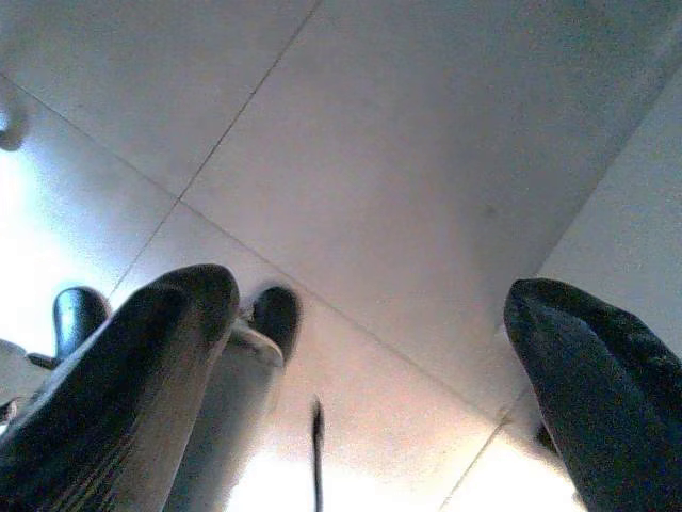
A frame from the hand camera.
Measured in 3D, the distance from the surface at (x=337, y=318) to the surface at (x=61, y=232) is 0.41m.
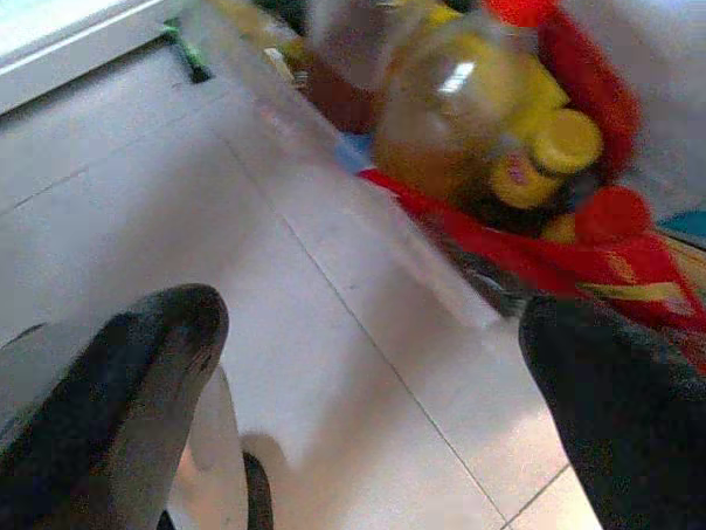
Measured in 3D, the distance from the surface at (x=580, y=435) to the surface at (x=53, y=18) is 0.70m.
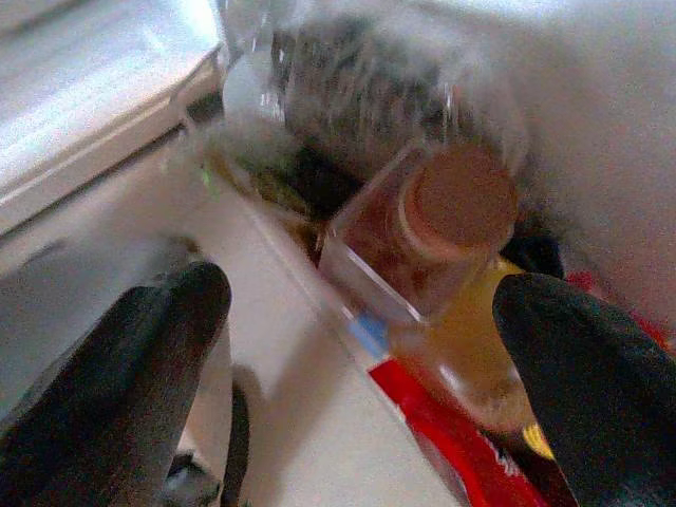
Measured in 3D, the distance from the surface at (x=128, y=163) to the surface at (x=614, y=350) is 0.56m.
